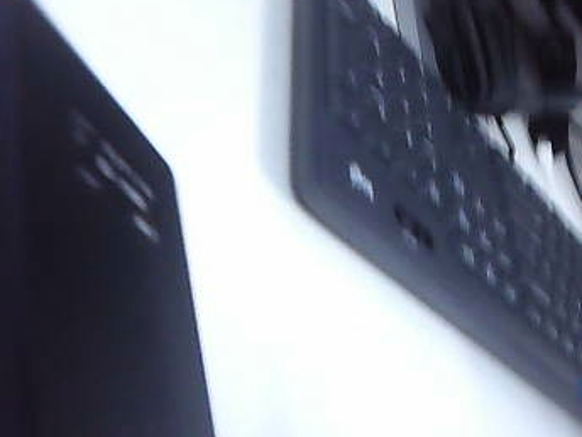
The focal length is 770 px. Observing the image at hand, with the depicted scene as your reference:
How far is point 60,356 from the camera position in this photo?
85 millimetres

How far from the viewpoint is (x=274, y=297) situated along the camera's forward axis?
0.701 feet

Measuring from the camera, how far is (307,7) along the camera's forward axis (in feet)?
0.930

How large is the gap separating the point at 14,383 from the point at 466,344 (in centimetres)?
25.3

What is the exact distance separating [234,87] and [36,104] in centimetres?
14.3

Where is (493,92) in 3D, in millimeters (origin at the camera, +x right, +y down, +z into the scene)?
(114, -71, 425)

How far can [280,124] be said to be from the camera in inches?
9.97

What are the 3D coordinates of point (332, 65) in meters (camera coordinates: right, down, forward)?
(0.014, -0.053, 0.264)

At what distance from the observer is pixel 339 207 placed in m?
0.245

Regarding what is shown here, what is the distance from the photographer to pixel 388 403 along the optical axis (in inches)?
9.49

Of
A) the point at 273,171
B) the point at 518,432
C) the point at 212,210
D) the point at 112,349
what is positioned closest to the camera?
the point at 112,349

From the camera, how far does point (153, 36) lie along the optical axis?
21.5cm

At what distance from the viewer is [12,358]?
79mm

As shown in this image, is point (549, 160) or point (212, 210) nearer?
point (212, 210)

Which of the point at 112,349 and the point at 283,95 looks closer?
the point at 112,349

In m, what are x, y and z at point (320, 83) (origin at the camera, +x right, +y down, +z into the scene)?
(0.010, -0.046, 0.260)

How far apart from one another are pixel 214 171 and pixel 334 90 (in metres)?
0.064

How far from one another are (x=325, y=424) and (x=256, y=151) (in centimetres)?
8.3

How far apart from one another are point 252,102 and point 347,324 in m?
0.076

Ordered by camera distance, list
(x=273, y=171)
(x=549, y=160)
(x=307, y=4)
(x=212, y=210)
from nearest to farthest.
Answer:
1. (x=212, y=210)
2. (x=273, y=171)
3. (x=307, y=4)
4. (x=549, y=160)

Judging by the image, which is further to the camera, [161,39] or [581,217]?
[581,217]

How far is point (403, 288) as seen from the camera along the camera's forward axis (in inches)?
11.07

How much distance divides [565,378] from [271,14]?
21.7 cm
